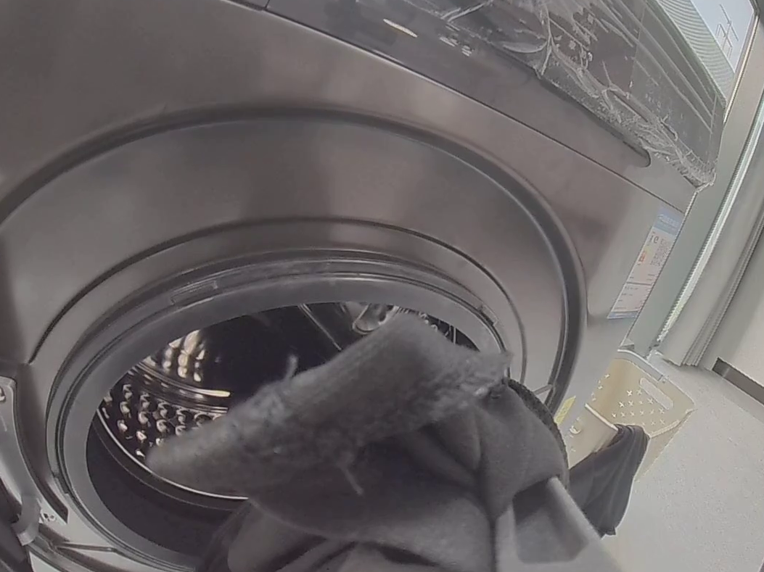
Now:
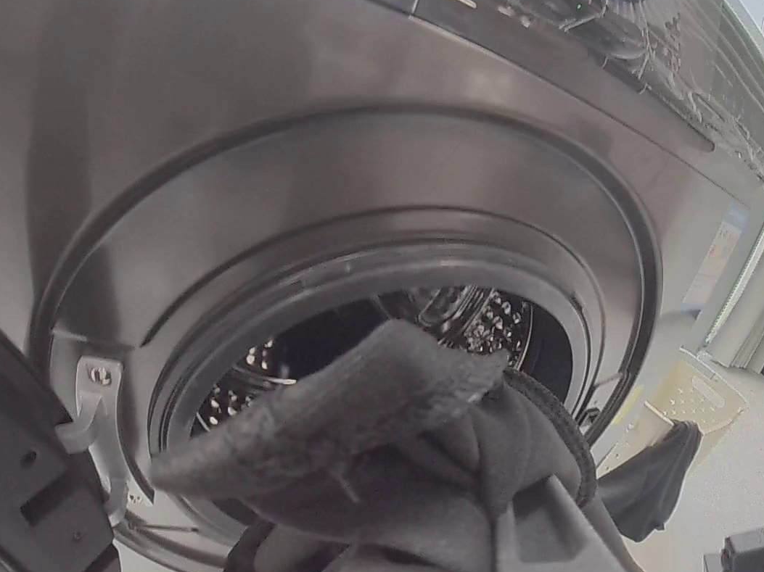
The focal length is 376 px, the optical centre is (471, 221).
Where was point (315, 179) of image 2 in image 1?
[178, 188]
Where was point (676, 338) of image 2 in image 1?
[613, 345]
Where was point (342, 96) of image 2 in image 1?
[193, 99]
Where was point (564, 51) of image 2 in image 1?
[451, 45]
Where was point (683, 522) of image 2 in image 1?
[635, 524]
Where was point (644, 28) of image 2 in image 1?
[546, 19]
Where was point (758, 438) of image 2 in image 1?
[711, 436]
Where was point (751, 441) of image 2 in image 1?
[704, 438]
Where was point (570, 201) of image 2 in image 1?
[471, 209]
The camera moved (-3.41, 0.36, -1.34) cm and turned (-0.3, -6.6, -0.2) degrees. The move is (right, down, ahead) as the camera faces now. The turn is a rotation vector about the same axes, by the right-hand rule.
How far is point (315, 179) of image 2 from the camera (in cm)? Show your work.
Same point in image 1: (178, 188)
Lens distortion: too large to triangulate
Depth by eye ≈ 14.8 cm
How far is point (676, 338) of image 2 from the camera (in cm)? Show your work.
Same point in image 1: (613, 345)
Lens distortion: too large to triangulate
Depth by eye ≈ 34.1 cm
